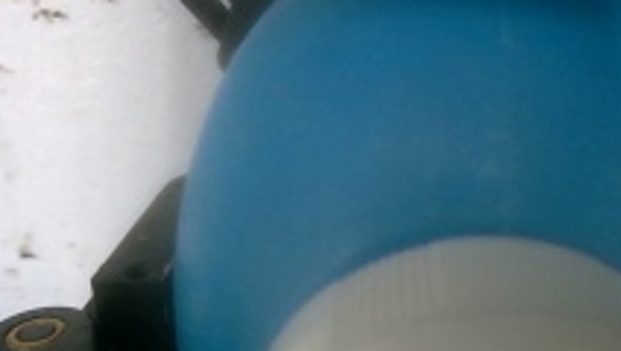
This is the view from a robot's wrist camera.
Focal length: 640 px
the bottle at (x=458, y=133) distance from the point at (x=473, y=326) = 2.9 centimetres
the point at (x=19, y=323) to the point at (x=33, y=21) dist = 22.4 centimetres
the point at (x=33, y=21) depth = 28.3 centimetres
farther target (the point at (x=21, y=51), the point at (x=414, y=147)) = the point at (x=21, y=51)
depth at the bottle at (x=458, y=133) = 7.8 centimetres
